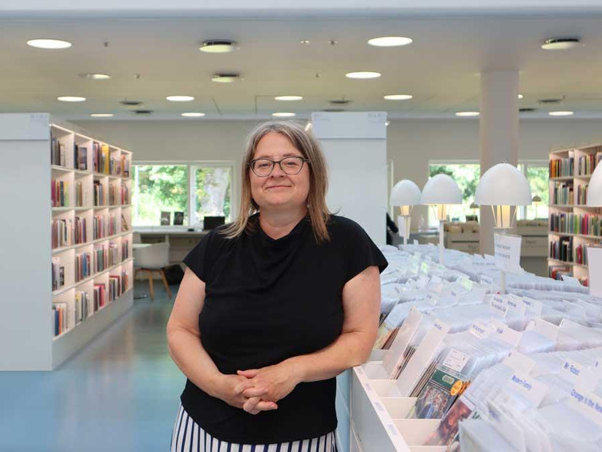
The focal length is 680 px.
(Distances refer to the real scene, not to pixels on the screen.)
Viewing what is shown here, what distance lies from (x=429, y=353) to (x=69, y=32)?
230 inches

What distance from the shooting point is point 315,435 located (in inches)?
81.2

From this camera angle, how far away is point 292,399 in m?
2.07

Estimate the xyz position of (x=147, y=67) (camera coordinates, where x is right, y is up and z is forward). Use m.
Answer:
(-1.92, 1.98, 8.49)

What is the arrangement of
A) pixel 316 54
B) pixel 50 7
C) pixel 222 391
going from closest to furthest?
pixel 222 391, pixel 50 7, pixel 316 54

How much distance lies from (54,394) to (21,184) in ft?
6.87

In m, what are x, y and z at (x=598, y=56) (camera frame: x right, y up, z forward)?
(3.54, 2.02, 8.10)

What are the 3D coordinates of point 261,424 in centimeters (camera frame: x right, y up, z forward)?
(-12, -59, 204)

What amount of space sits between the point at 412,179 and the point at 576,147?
5330 millimetres

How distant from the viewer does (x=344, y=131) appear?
5.95m

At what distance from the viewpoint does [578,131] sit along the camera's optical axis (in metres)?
15.0

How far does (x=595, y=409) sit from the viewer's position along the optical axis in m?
1.34

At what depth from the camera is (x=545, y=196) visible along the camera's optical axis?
1543 cm

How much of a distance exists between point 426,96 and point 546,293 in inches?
336

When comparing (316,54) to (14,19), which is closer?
(14,19)

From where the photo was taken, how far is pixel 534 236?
1347cm

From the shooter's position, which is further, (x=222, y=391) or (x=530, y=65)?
(x=530, y=65)

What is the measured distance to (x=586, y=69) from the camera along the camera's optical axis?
8932 millimetres

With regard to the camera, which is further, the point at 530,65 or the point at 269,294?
the point at 530,65

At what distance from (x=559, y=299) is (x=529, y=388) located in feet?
6.04

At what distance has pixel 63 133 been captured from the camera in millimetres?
7210

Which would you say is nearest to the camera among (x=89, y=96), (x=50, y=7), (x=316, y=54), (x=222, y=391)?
(x=222, y=391)

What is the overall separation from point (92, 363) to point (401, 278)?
4.14m
